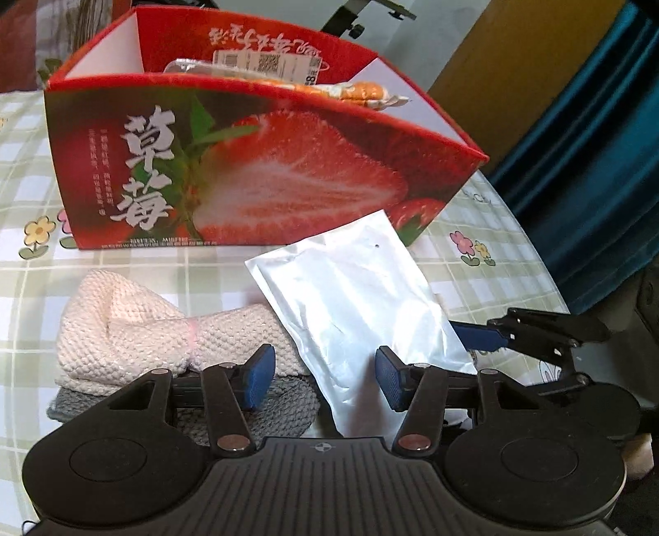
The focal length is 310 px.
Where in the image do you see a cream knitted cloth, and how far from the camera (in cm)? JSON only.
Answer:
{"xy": [136, 334], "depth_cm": 13.0}

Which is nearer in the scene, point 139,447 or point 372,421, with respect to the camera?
point 139,447

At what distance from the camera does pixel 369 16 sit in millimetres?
869

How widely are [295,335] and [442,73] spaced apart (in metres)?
0.778

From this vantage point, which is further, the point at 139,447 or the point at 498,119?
the point at 498,119

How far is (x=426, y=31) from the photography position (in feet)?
2.408

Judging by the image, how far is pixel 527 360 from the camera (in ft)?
0.958

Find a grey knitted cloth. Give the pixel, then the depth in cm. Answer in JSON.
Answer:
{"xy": [284, 412], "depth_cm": 14.7}

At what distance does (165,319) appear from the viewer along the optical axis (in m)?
0.149

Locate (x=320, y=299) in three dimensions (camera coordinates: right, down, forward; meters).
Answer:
(-0.002, 0.011, 0.166)

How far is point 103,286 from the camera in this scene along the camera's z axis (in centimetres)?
14.1

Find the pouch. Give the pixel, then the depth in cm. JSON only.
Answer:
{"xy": [350, 305], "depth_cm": 16.9}

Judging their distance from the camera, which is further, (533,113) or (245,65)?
(533,113)

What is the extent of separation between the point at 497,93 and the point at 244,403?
0.853m

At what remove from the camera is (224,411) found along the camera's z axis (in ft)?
0.234

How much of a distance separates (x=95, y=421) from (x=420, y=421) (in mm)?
81

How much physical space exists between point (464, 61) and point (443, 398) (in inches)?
30.41

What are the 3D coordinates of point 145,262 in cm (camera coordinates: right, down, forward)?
(-12.7, -1.1, 19.3)

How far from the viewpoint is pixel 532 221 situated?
2.448 feet

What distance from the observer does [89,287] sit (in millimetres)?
133
